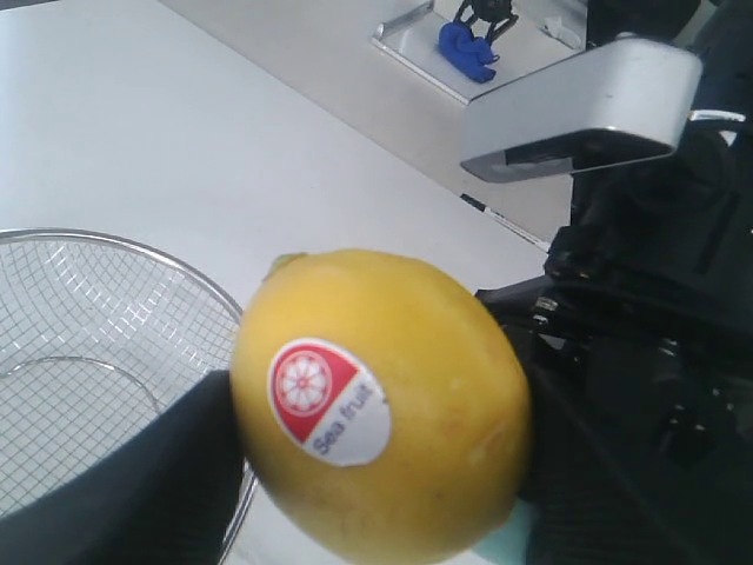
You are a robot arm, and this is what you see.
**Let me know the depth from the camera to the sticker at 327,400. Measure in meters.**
0.091 meters, roughly.

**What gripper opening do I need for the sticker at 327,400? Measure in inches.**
Maybe 0.9 inches.

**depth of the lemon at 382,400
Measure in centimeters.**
The depth is 9.1 centimeters.

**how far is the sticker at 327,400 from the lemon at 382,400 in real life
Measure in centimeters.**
0.9 centimeters

